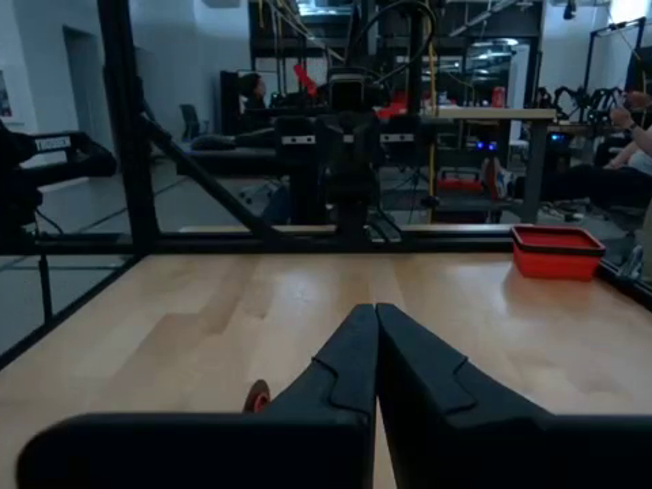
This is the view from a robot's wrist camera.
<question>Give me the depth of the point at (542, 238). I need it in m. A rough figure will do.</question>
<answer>~0.70 meters</answer>
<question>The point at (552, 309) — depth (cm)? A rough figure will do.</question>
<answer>~53 centimeters</answer>
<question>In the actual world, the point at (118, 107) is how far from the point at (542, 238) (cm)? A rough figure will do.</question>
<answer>~70 centimeters</answer>
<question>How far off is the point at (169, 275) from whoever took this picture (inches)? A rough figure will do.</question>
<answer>~25 inches</answer>
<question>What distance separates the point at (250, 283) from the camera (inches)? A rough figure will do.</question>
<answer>~24 inches</answer>
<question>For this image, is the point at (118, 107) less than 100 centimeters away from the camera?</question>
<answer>yes</answer>
